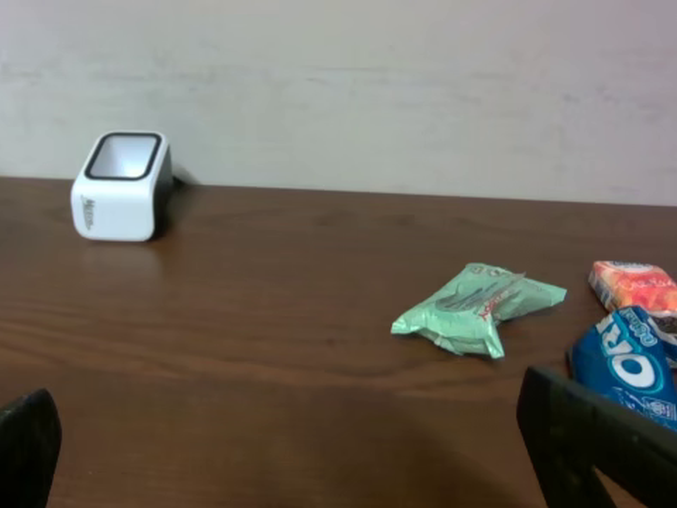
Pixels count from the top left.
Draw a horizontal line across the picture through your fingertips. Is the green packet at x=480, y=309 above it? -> yes
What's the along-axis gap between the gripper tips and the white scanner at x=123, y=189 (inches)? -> 15 in
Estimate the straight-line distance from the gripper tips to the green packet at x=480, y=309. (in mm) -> 286 mm
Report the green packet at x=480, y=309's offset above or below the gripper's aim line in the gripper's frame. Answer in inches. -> 4 in down
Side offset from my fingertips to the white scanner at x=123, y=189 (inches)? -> 6 in to the left
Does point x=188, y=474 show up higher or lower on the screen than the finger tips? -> lower
